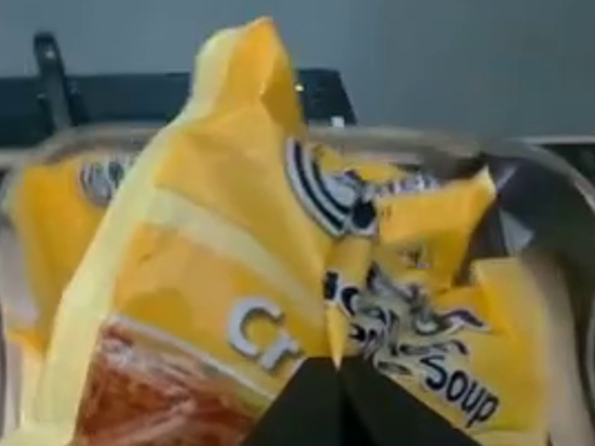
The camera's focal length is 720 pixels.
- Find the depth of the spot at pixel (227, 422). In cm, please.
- Looks like 11.1 cm.
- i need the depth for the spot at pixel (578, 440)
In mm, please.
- 288 mm, roughly.
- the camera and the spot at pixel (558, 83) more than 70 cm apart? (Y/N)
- Y
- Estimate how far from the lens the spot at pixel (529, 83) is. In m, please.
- Roughly 1.460 m from the viewpoint.
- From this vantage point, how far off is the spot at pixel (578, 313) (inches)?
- The spot at pixel (578, 313) sits about 12.3 in away.
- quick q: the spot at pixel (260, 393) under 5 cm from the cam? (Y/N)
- N
